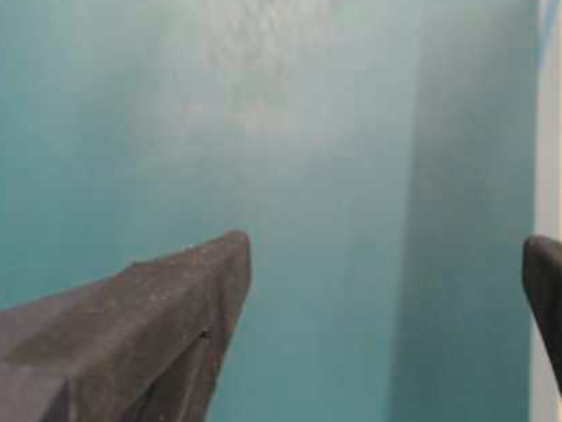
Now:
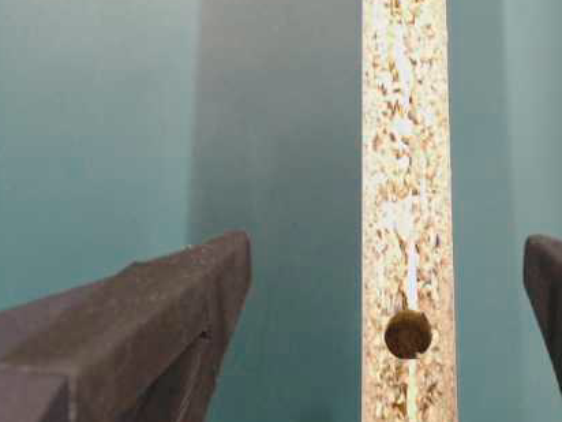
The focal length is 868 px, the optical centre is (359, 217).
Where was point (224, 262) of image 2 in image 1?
on the gripper
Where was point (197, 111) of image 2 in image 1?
[405, 273]
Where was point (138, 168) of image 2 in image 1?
[360, 313]
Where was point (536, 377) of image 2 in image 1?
out of view
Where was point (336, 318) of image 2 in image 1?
out of view
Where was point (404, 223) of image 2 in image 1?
out of view
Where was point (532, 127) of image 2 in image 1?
out of view
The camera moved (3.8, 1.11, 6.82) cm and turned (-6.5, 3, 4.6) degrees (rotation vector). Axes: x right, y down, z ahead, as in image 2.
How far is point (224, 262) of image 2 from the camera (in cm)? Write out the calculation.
Match in image 1: it moves with the camera, so can't triangulate
Depth: about 14.7 cm
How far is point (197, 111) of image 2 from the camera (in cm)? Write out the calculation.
Match in image 1: (405, 273)
Lens distortion: small
Without the rotation = (405, 273) rotated by (6.5, -3, -4.6) degrees = (360, 172)
Shift in x = 360 - 197 = 163 px
Pixels from centre = 360 - 359 = 1 px
Depth = (focal length * move right - pixels from centre * move ahead) / shift = (868 * 3.8 - 1 * 6.82) / 163 = (3298.4 - 6.82) / 163 = 3291.58 / 163 = 20.2 cm
